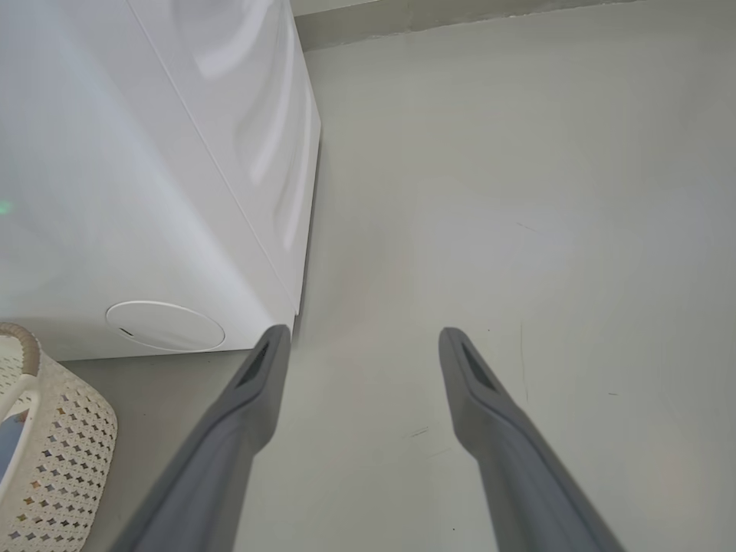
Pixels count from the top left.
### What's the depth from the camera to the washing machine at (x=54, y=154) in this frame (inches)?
About 7.4 inches.

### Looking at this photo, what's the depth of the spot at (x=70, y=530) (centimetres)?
About 30.0 centimetres.

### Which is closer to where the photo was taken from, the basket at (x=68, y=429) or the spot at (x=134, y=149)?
The spot at (x=134, y=149).

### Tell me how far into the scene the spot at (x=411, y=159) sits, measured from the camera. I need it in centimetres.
About 56.2 centimetres.

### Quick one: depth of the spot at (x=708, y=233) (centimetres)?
About 40.7 centimetres.

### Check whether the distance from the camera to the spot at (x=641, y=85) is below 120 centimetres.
Yes.

